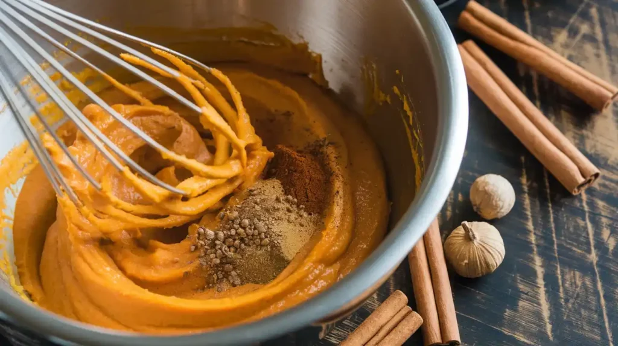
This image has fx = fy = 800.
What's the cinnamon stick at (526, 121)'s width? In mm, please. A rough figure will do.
Maybe 16 mm.
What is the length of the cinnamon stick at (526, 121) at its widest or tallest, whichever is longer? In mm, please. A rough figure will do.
Best guess, 89 mm.
